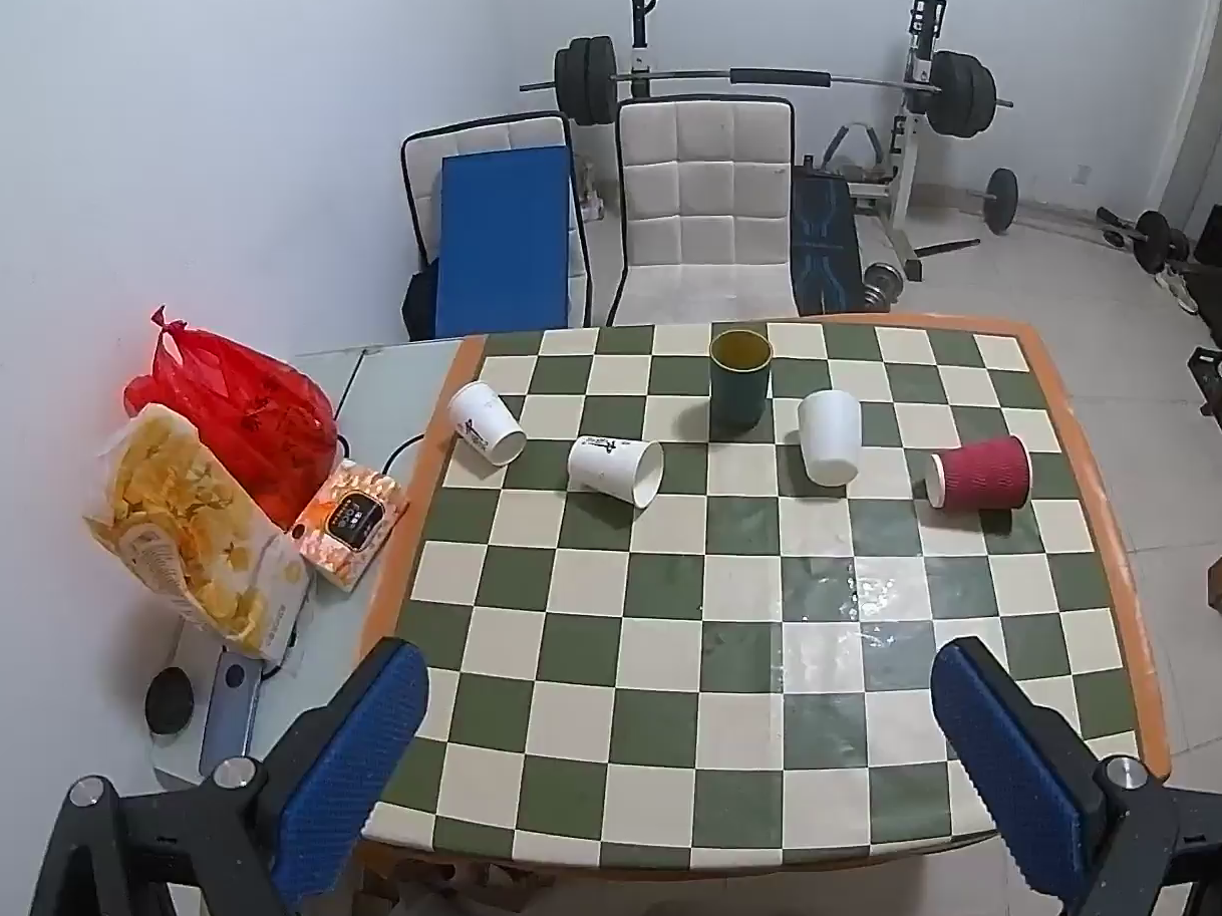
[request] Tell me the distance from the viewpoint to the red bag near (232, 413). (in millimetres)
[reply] It's roughly 572 millimetres from the lens.
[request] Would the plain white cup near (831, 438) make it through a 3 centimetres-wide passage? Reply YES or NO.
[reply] NO
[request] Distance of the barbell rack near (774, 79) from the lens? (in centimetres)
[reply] Estimated at 173.9 centimetres.
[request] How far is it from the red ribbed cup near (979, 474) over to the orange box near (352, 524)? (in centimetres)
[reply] It's about 68.7 centimetres.
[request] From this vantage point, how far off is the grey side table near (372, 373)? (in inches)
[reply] It's roughly 32.8 inches from the lens.
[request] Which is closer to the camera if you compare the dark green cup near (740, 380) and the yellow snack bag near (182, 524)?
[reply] The yellow snack bag, I think.
